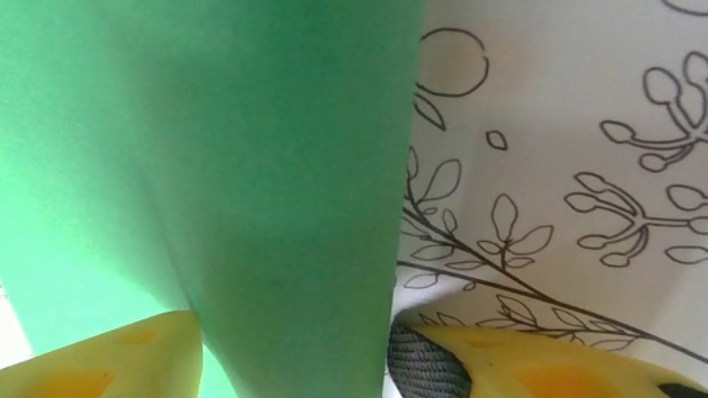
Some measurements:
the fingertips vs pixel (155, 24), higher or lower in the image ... lower
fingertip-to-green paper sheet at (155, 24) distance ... 6.1 centimeters
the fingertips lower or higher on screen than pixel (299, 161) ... lower
